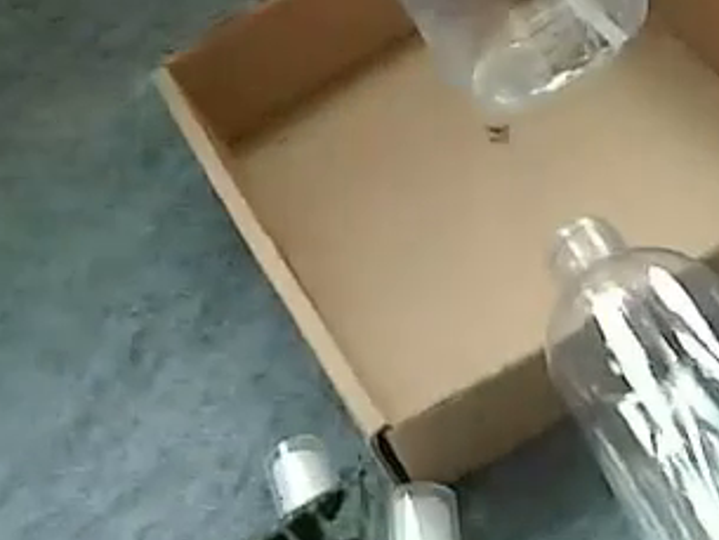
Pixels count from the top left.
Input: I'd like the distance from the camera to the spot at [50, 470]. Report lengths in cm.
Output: The camera is 30.7cm from the spot at [50, 470].
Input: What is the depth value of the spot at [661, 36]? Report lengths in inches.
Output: Estimated at 13.2in.
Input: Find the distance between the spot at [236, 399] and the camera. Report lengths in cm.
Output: 30.4cm.
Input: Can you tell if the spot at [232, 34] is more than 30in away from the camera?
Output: No
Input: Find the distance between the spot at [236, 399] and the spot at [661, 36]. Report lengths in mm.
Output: Roughly 173mm in a straight line.
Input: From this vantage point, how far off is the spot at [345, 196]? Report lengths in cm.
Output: Maybe 33.3cm.
